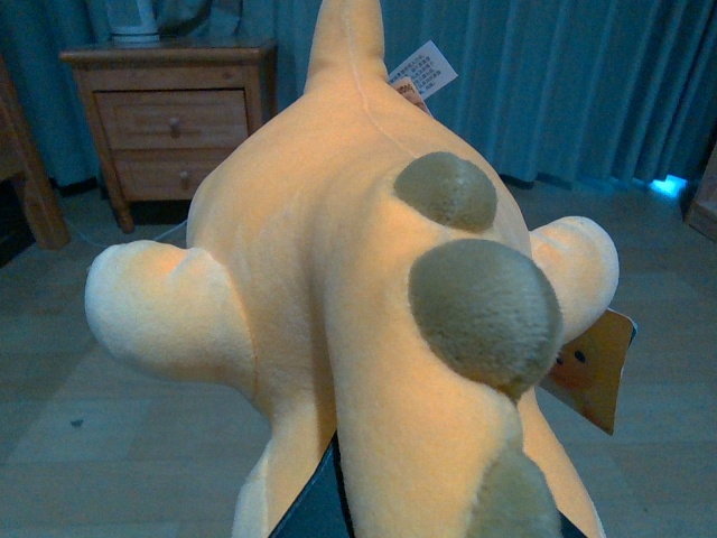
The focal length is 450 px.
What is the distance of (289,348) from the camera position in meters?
0.115

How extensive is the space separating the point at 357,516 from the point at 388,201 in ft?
0.154

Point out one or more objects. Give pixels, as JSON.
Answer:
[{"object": "plush toy", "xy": [336, 258]}]

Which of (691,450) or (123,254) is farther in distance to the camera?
(691,450)

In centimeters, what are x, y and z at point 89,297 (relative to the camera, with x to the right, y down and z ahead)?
(-8.8, 0.8, 14.5)

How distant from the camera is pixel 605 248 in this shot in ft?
0.545

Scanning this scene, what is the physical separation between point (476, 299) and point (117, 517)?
30.36 inches

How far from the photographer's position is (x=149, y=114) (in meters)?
1.208

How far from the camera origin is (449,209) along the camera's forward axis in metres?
0.068

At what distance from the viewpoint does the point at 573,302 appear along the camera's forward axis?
0.155 m

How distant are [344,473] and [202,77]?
1.290 meters

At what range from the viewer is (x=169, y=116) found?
1.211 meters

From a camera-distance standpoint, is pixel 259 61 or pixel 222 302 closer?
pixel 222 302

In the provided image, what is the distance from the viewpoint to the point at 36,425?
0.770 metres

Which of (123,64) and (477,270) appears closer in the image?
(477,270)

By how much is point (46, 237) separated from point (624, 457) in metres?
1.487

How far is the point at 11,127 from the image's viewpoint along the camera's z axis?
3.615 feet

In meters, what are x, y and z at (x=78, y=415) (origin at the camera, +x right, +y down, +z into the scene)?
(-0.498, 0.251, 0.787)
